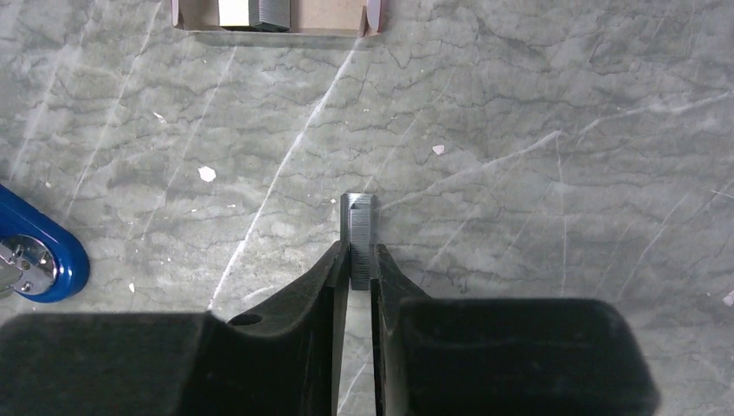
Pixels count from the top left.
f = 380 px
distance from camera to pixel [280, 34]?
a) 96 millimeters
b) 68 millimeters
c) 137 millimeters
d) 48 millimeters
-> c
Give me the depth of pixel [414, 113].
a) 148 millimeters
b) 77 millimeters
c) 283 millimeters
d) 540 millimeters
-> a
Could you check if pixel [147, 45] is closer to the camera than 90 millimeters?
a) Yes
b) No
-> b
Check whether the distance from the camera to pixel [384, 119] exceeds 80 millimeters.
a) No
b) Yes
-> b
